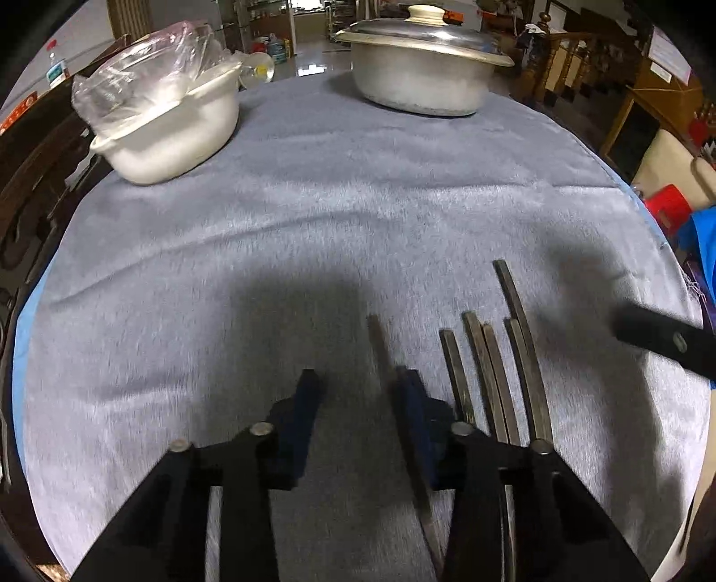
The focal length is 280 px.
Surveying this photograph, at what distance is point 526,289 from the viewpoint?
0.15 m

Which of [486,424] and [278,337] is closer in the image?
[486,424]

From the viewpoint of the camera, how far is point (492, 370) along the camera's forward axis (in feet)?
0.42

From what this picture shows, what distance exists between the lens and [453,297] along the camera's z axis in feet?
0.48

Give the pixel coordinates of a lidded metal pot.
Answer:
[420,67]

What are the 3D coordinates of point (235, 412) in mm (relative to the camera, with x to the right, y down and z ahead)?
(-60, 52, 119)

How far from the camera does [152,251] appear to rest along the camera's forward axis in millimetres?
165

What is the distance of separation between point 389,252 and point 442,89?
221 millimetres

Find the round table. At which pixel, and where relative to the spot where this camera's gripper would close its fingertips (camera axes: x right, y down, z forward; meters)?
(313, 202), offset (-0.031, -0.108, 0.051)

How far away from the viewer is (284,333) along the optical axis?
0.14m

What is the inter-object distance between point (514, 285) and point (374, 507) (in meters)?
0.15

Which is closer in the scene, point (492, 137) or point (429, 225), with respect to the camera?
point (429, 225)

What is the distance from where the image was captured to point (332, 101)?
0.894 ft

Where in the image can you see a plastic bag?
(143, 75)

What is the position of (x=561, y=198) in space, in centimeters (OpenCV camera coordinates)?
(19.7, -10.4, 19.5)

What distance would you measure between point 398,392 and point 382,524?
6.6cm

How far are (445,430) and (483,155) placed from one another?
251 millimetres

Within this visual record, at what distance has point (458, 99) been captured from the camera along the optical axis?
0.747 feet

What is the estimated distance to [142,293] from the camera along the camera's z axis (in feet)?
0.49

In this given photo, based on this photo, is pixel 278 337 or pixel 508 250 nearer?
pixel 278 337
